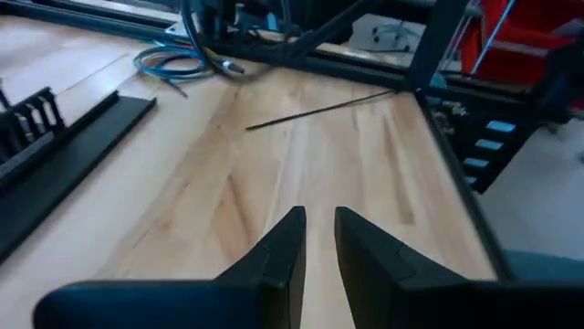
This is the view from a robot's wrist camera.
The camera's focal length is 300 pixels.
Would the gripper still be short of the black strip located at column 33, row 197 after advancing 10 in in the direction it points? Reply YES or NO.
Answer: NO
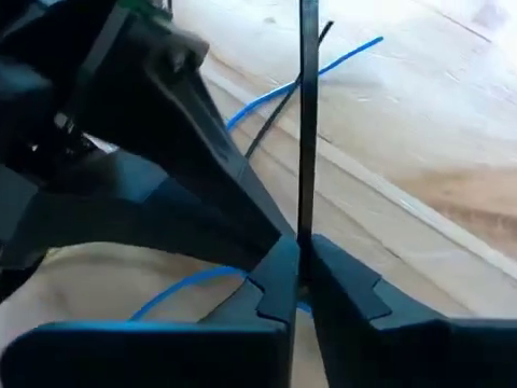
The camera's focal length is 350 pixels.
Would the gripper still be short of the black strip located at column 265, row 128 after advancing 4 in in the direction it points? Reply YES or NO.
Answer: NO
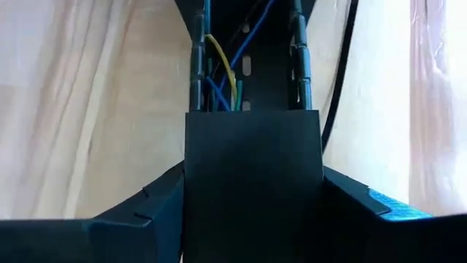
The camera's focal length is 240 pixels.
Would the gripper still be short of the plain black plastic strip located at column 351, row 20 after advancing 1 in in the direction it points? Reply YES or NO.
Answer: YES
